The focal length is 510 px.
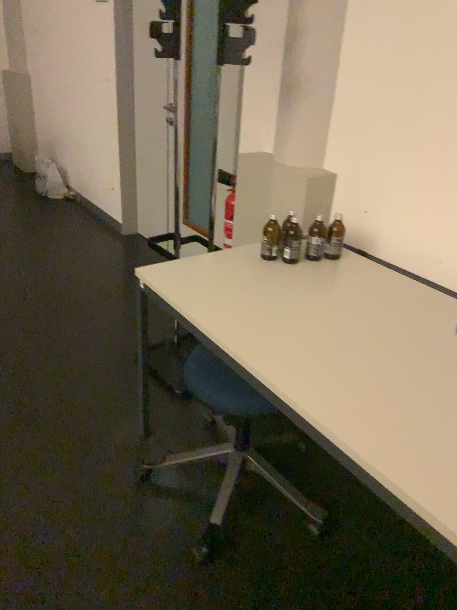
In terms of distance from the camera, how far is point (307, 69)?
77.7 inches

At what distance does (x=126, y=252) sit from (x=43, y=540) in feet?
7.76

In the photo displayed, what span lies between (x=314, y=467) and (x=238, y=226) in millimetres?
1143

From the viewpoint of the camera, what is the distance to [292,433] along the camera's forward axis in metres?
2.09

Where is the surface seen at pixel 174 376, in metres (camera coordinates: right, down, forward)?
(-0.25, 0.36, 2.33)

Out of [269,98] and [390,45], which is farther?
[269,98]

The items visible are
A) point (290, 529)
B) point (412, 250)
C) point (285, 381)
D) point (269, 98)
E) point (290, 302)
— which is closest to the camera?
point (285, 381)

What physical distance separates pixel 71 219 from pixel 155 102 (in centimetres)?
136

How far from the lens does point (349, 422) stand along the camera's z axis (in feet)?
3.48

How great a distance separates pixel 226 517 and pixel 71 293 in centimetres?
181

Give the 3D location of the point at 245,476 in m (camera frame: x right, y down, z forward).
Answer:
(0.06, 0.64, 1.82)

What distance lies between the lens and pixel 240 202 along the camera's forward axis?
93.5 inches

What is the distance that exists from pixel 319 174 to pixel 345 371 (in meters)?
1.07

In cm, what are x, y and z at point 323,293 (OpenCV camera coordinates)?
(31, -2, 161)

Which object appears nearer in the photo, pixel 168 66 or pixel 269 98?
pixel 269 98

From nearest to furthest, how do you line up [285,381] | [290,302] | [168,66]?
[285,381], [290,302], [168,66]

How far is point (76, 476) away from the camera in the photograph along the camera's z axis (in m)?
1.80

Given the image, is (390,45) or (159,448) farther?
(159,448)

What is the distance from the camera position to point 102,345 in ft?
8.38

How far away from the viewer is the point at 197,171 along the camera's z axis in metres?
3.13

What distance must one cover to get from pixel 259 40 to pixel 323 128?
0.53 m

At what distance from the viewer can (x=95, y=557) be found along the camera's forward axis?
1.53 m

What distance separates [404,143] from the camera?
176cm
